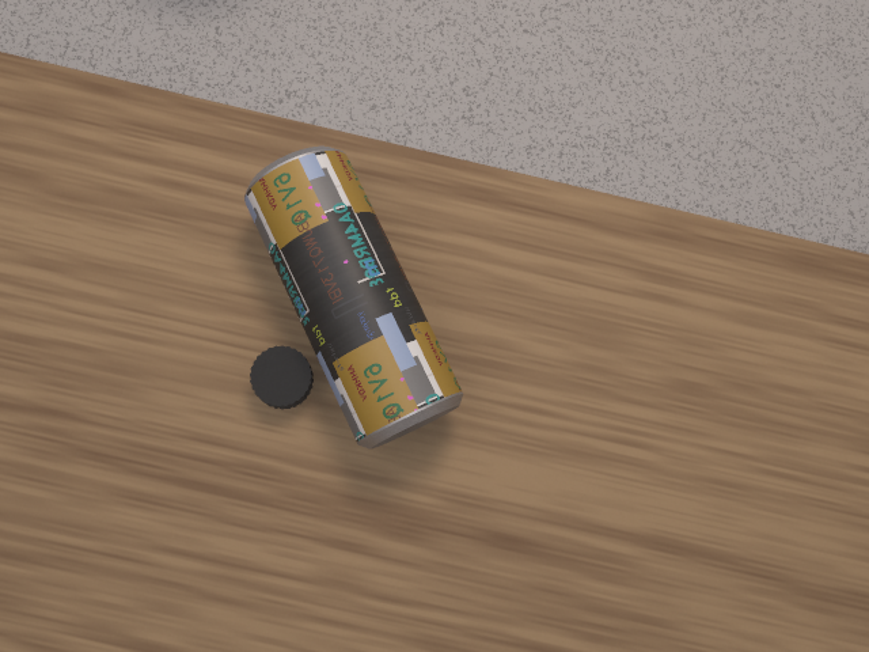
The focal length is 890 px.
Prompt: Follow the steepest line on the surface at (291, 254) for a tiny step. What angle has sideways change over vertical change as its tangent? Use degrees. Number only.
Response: 46

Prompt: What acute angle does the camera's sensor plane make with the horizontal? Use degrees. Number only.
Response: 12

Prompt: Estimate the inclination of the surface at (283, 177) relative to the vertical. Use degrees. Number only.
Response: 75

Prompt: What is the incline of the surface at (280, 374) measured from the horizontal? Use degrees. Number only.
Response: 0

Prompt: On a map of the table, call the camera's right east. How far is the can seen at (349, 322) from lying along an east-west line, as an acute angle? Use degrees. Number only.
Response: 64

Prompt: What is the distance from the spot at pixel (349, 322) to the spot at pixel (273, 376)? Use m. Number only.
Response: 0.05

